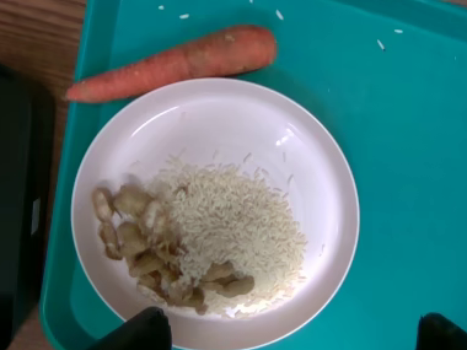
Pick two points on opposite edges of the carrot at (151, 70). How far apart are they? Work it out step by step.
Actual size ≈ 12.5 cm
Endpoints: (66, 92), (274, 40)
Size in pixels = √((274 - 66)² + (92 - 40)²) = 214 px
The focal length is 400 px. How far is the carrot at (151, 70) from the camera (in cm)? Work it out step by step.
Distance from the camera = focal length · actual size / size in pixels = 400 · 12.5 / 214 = 23.4 cm
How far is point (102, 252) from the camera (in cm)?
26.5
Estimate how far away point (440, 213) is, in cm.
29.5
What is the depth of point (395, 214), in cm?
29.2
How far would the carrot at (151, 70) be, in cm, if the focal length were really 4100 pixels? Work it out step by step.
Distance from the camera = focal length · actual size / size in pixels = 4100 · 12.5 / 214 = 239.5 cm
